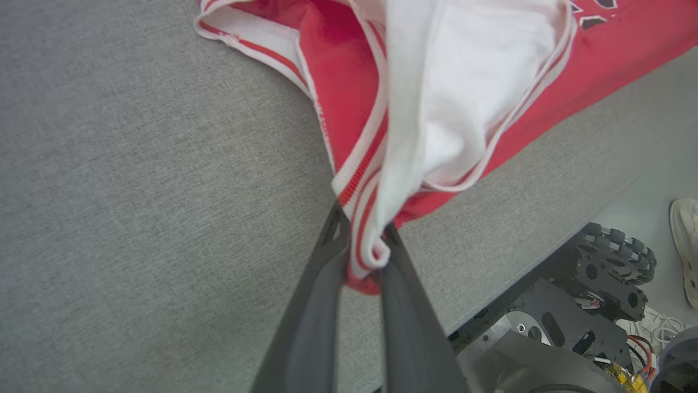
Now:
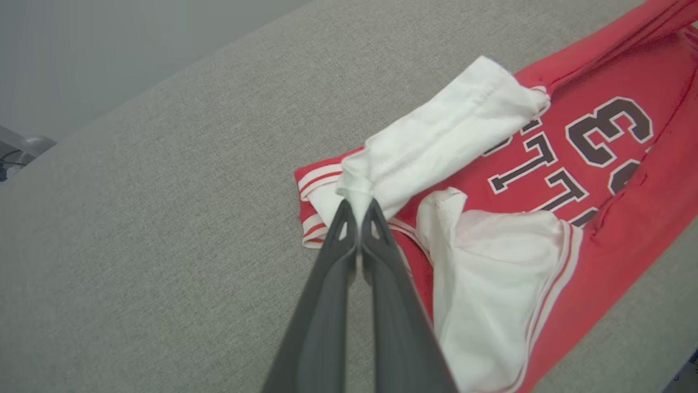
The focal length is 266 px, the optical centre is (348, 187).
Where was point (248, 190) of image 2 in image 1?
out of view
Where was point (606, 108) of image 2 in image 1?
out of view
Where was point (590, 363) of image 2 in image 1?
[481, 219]
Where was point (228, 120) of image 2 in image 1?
out of view
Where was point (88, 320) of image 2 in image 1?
out of view
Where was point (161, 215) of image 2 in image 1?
out of view
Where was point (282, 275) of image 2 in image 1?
[162, 62]
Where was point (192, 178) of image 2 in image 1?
out of view
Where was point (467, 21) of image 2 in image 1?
out of view
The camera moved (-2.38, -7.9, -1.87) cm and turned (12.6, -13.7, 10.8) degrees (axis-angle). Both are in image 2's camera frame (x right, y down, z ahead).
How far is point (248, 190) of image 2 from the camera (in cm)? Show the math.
In image 1: out of view, so can't triangulate
Depth ≈ 21.6 cm
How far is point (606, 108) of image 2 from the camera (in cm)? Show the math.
In image 1: out of view, so can't triangulate
Depth ≈ 21.6 cm
